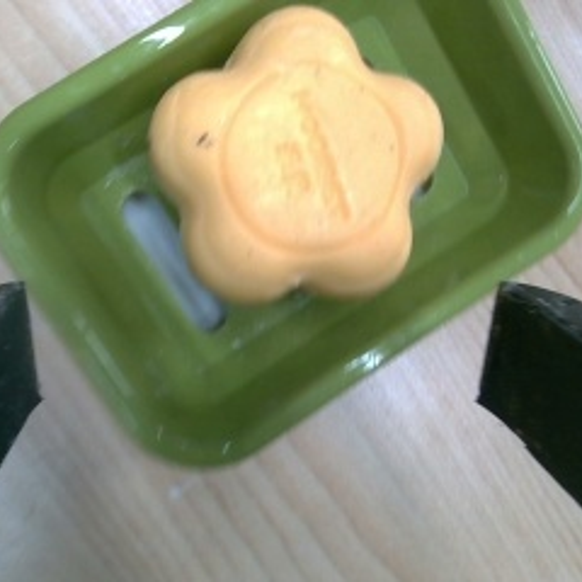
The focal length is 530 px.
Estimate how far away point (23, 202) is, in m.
0.113
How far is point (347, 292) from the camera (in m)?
0.108
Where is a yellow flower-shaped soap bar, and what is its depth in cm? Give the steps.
Location: (297, 137)
Endpoints: (186, 256), (412, 85)
Apparent size = sqrt((412 - 186)**2 + (256 - 85)**2) = 283 px
Actual size ~ 5.6 cm
Distance = focal length * actual size / apparent size = 530 * 5.6 / 283 = 10.5 cm
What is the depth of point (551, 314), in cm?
7.7
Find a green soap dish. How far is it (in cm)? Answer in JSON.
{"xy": [207, 391], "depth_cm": 14.4}
